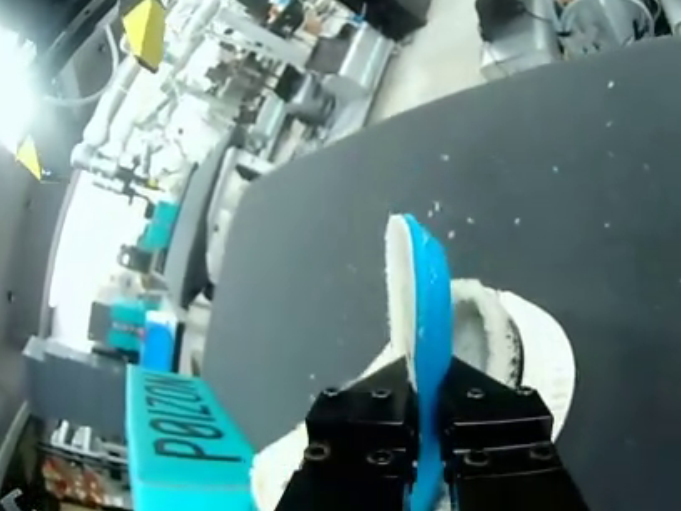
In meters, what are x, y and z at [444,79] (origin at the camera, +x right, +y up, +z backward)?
(0.451, 0.819, -1.440)

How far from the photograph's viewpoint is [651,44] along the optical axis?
0.115m

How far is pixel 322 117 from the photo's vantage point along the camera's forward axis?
218.5 centimetres

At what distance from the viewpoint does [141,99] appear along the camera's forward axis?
1.856 meters

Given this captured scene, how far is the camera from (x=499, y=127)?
20.3 cm

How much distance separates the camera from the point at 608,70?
140mm

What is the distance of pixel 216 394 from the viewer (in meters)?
0.545

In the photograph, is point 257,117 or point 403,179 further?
point 257,117

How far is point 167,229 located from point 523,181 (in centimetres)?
271.5

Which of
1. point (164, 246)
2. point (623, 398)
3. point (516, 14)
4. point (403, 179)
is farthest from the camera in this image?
point (164, 246)

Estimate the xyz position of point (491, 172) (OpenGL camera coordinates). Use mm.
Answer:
(92, 51, -200)

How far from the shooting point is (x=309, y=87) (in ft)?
7.029

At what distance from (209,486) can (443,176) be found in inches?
13.82

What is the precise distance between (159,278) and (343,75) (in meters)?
4.409

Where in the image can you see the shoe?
(526, 343)

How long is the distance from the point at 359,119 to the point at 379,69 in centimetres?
34.5

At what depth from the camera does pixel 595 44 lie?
58.6 cm
